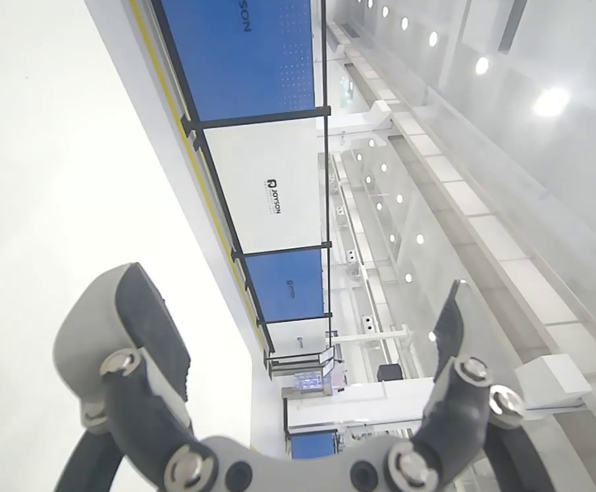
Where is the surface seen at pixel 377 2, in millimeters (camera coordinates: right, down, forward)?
(1749, -5344, 6580)

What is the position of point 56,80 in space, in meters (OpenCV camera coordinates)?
(-0.182, -0.124, 0.224)

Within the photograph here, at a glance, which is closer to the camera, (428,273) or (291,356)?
(291,356)

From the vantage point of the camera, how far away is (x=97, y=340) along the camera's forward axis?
83mm

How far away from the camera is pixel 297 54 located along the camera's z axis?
1.506 m

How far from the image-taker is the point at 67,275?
225mm

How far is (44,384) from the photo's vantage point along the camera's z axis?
202 mm

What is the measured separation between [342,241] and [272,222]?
3.655 metres

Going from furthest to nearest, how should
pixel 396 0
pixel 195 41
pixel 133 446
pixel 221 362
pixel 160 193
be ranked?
pixel 396 0
pixel 195 41
pixel 221 362
pixel 160 193
pixel 133 446

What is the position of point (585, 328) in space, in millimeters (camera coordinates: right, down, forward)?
(3300, 945, 3336)

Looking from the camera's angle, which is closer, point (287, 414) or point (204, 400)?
point (204, 400)

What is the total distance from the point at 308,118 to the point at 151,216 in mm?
1567

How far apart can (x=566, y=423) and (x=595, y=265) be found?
1.759 m

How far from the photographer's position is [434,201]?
4.861 metres

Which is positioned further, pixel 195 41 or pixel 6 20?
pixel 195 41

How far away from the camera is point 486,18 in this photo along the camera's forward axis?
4269mm

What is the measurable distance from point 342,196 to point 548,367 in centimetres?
415.1

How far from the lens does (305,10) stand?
1.393 metres

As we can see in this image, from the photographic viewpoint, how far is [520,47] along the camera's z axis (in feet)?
12.685

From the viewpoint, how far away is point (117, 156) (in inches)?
11.62

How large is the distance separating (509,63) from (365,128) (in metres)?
2.203

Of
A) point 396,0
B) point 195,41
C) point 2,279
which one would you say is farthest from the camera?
point 396,0

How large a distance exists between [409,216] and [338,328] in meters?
2.311
